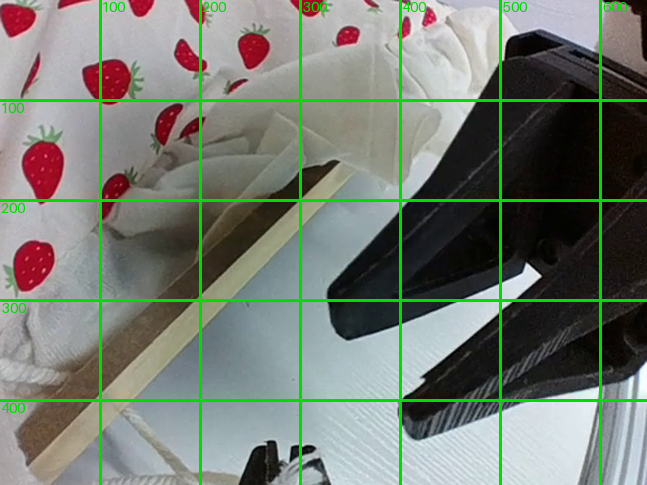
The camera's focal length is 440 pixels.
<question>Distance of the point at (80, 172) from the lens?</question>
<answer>About 0.124 m.</answer>
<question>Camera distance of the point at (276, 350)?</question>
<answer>About 0.240 m.</answer>
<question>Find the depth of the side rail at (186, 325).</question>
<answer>About 0.133 m.</answer>
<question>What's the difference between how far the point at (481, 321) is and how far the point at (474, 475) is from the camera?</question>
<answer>About 0.071 m.</answer>
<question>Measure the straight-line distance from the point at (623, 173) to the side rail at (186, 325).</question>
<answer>About 0.133 m.</answer>
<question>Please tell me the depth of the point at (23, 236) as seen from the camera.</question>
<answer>About 0.107 m.</answer>
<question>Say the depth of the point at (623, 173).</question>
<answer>About 0.091 m.</answer>
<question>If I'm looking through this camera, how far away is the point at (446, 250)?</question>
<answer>About 0.114 m.</answer>
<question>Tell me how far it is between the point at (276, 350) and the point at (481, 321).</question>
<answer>About 0.164 m.</answer>
